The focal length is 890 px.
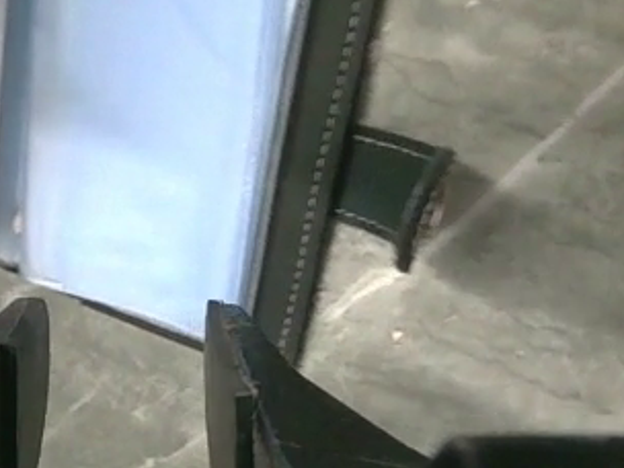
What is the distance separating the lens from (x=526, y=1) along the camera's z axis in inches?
6.81

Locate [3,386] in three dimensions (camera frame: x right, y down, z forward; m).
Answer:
(-0.042, 0.021, 0.115)

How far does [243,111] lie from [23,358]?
79 mm

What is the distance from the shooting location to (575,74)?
0.174 metres

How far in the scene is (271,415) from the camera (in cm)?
9.4

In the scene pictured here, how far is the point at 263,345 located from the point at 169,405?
11.6 centimetres

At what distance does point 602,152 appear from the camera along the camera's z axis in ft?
0.578

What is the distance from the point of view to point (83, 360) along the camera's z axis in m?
0.234

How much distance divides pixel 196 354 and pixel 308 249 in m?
0.046

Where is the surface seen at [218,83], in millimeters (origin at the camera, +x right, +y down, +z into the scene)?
(-20, -32, 187)

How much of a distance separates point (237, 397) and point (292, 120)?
0.300 ft

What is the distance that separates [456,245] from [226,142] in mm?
52

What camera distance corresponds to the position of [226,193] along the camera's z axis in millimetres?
194

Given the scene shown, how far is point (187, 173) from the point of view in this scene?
0.196 meters

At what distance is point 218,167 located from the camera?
0.192 m

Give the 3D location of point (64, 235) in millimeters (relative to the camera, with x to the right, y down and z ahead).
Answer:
(-61, 0, 212)

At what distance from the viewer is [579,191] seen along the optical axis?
0.180 metres

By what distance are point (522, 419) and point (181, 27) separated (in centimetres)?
10.9
